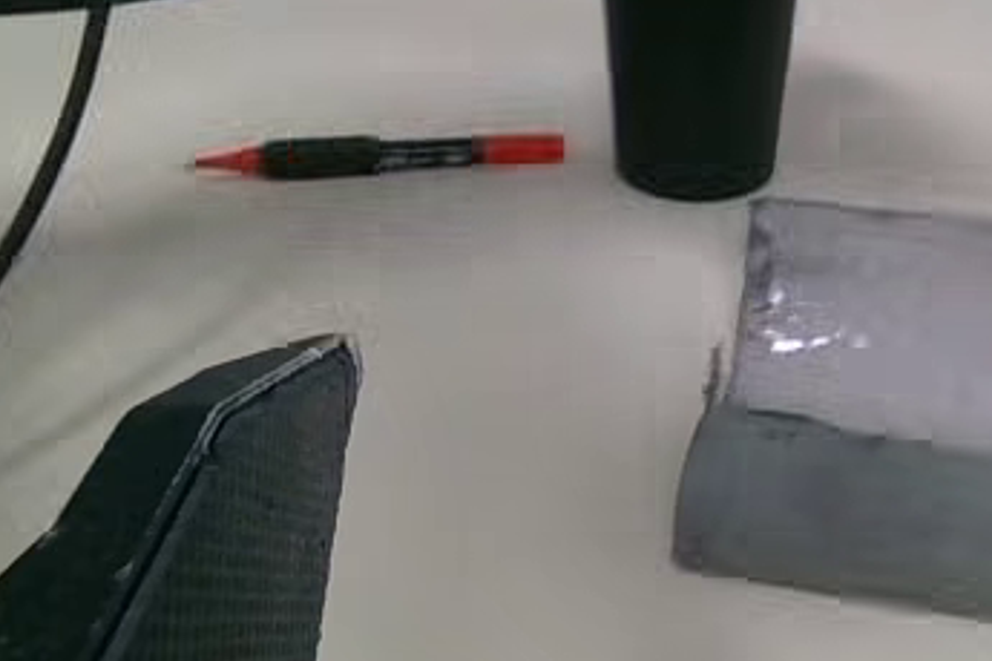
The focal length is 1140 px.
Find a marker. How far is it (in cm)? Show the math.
Location: (283, 159)
Opposite edges: (191, 164), (564, 148)
Apparent size = sqrt((564 - 191)^2 + (164 - 148)^2) = 373 px
Real size: about 13.8 cm
Depth = focal length * real size / apparent size = 1140 * 13.8 / 373 = 42.2 cm
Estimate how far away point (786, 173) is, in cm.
42.1
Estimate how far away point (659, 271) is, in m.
0.358
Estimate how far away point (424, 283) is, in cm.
35.1
